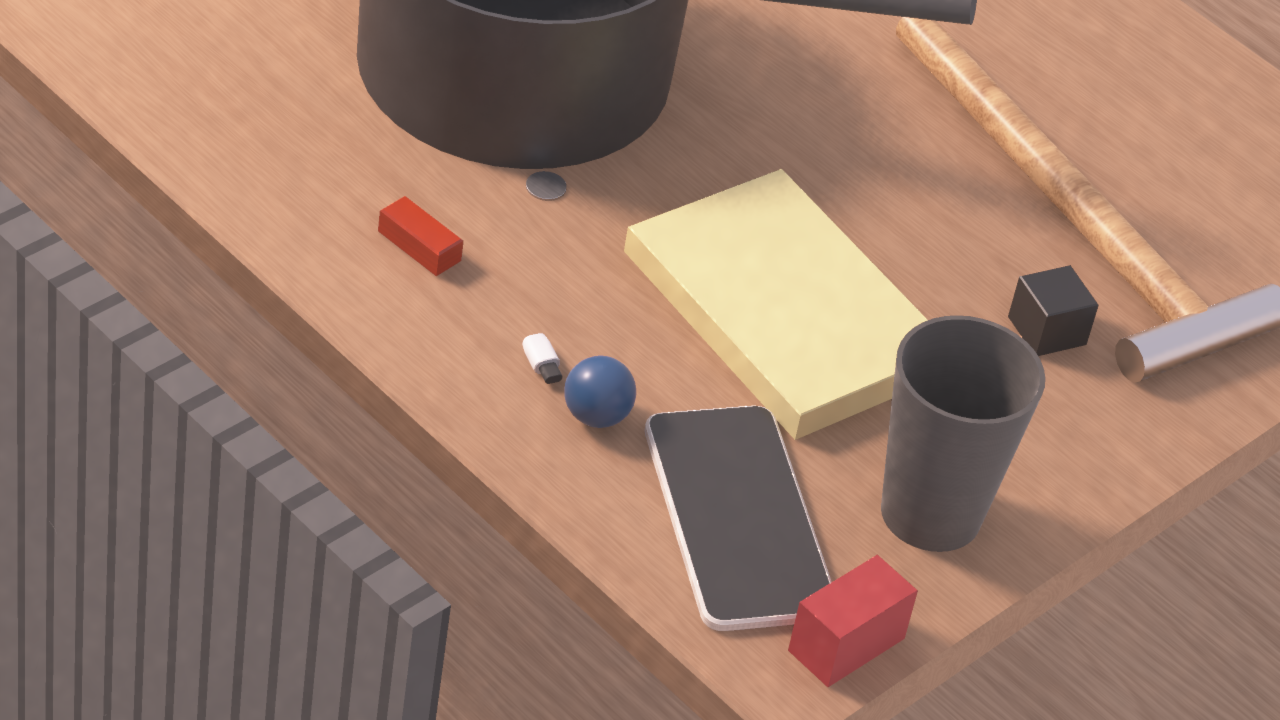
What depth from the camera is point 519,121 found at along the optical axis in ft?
6.634

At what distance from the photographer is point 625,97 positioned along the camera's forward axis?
2040 millimetres

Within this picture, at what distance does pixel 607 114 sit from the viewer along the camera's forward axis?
204.0 cm

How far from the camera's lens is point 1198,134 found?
84.72 inches

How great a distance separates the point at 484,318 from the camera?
1.957 m

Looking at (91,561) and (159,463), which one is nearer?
(159,463)

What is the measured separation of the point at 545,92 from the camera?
2.007 m

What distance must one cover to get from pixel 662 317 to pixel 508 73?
0.552 feet

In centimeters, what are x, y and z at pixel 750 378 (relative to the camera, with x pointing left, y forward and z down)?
(-6.2, 193.7, 1.0)

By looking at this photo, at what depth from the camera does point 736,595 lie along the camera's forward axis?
182.2cm

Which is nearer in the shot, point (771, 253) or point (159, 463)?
point (159, 463)

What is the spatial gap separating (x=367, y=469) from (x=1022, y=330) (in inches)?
45.30

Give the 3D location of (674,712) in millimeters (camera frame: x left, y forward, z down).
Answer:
(-29, 2895, 296)

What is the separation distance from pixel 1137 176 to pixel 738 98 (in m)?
0.250

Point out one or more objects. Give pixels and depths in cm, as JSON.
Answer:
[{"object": "block", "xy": [420, 235], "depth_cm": 197.1}]

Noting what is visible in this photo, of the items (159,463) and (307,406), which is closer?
(159,463)

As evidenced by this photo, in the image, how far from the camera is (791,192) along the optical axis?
203.4 cm

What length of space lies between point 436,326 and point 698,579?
0.764 feet
